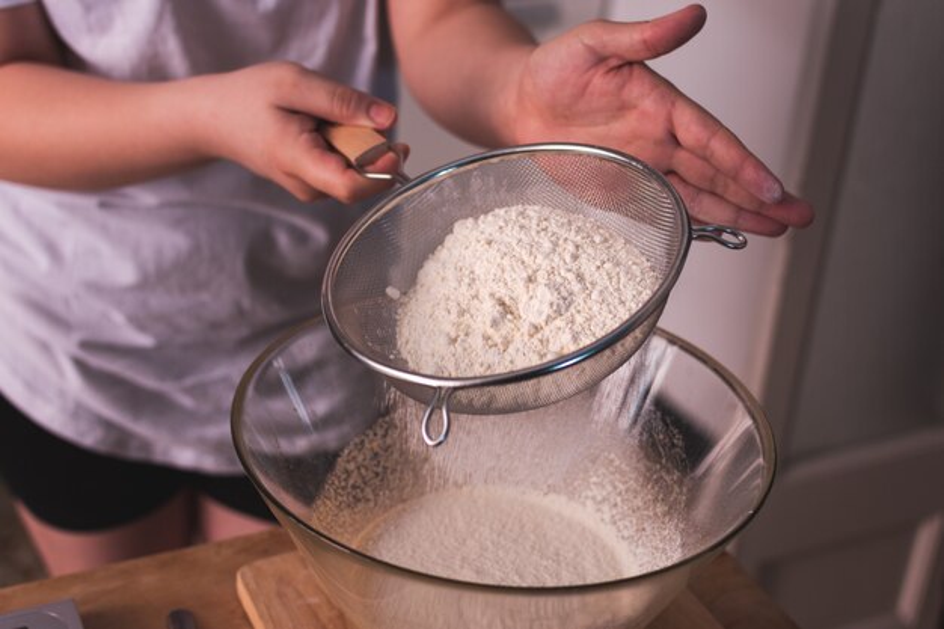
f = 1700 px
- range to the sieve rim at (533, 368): 82.8 cm
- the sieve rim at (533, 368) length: 18.8 cm
